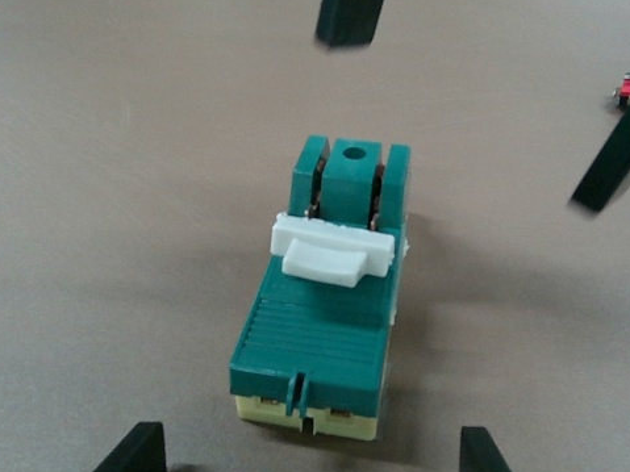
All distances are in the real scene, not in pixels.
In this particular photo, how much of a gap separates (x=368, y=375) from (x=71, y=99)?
0.968 ft

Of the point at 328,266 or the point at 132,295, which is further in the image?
the point at 132,295

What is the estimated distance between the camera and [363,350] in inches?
5.75

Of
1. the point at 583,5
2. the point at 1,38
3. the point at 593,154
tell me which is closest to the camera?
the point at 593,154

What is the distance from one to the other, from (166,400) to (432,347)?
0.307 ft

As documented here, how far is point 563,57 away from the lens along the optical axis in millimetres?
388

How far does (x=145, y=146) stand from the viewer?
0.29 meters

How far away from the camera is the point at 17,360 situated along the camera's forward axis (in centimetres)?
18.3

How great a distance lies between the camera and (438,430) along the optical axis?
0.16m

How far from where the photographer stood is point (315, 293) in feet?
0.53

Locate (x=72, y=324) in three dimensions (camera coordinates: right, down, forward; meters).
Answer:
(-0.091, 0.034, 0.196)

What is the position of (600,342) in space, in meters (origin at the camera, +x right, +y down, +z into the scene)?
(0.106, 0.040, 0.181)

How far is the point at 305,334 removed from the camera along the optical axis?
15.1 cm

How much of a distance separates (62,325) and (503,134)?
25.0 cm

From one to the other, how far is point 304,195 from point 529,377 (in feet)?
0.34

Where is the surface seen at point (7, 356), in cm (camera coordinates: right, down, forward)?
(-10.9, 4.3, 18.4)

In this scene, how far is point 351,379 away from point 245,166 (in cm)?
16.5

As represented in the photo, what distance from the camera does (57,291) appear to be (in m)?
0.21

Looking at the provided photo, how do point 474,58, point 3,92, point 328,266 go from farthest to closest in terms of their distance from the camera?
point 474,58 > point 3,92 > point 328,266

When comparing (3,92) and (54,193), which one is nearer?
(54,193)

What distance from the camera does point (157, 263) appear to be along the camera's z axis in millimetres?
220

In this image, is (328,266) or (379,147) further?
(379,147)

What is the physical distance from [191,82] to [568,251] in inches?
10.53
